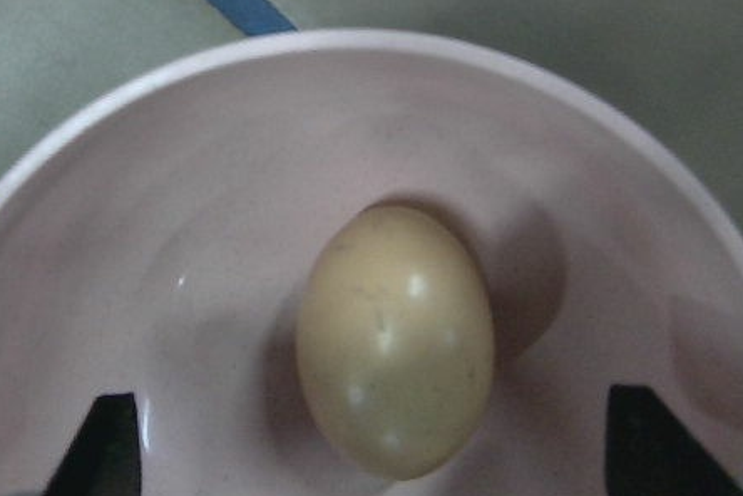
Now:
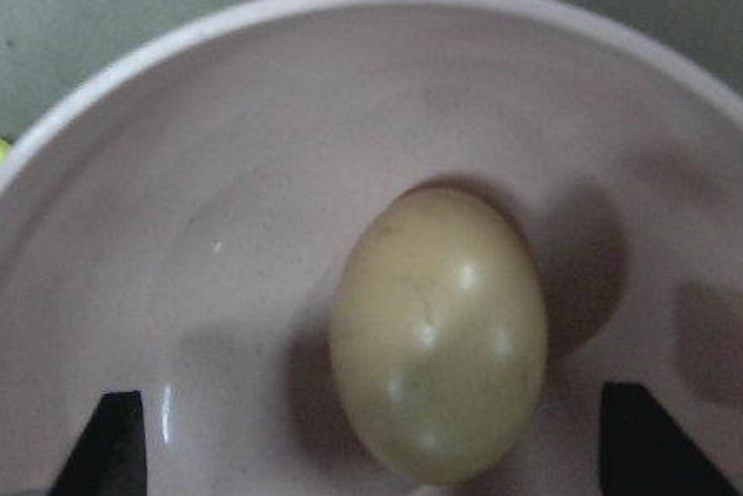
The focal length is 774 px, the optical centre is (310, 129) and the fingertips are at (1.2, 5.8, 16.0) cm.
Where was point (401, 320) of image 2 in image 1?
[358, 329]
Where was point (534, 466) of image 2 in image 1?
[493, 462]
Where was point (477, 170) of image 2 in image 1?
[426, 188]
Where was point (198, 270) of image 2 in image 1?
[173, 292]
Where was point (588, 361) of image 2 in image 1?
[536, 360]
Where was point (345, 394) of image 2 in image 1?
[311, 400]
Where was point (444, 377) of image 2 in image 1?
[398, 379]
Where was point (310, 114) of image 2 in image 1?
[270, 144]
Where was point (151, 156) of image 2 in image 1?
[123, 189]
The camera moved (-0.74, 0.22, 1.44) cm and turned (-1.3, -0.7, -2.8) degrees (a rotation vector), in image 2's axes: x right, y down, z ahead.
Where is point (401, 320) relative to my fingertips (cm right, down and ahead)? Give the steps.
Same point in image 1: (358, 329)
Lens distortion: small
Corrected for the turn = (358, 329) rotated by (1.3, 0.7, 2.8) degrees = (358, 313)
Shift in x = 358 - 401 = -43 px
Pixels from centre = 358 - 310 = 48 px
Depth = (focal length · move right - pixels from centre · move ahead) / shift = (774 · (-0.74) - 48 · 1.44) / (-43) = (-572.76 - 69.12) / (-43) = -641.88 / (-43) = 14.9 cm
Right of the camera = (x - centre x) · depth / focal length = (401 - 310) · 14.9 / 774 = 1.8 cm
Down from the camera = (y - centre y) · depth / focal length = (320 - 129) · 14.9 / 774 = 3.7 cm
From the fingertips = (right, down, depth) - fingertips = (1.8, 3.7, 14.9) - (1.2, 5.8, 16.0) = (0.6, -2.1, -1.1) cm
Would closing now pinch that exact spot? no
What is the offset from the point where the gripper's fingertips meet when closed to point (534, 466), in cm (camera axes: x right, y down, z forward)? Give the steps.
Same point in image 1: (493, 462)
Lens distortion: small
Corrected for the turn = (493, 462) rotated by (1.3, 0.7, 2.8) degrees = (485, 451)
Shift in x = 485 - 534 = -49 px
Pixels from centre = 485 - 310 = 175 px
Depth = (focal length · move right - pixels from centre · move ahead) / shift = (774 · (-0.74) - 175 · 1.44) / (-49) = (-572.76 - 252) / (-49) = -824.76 / (-49) = 16.8 cm
Right of the camera = (x - centre x) · depth / focal length = (534 - 310) · 16.8 / 774 = 4.9 cm
Down from the camera = (y - centre y) · depth / focal length = (466 - 129) · 16.8 / 774 = 7.3 cm
From the fingertips = (right, down, depth) - fingertips = (4.9, 7.3, 16.8) - (1.2, 5.8, 16.0) = (3.7, 1.5, 0.8) cm
Would closing now pinch that exact spot? maybe
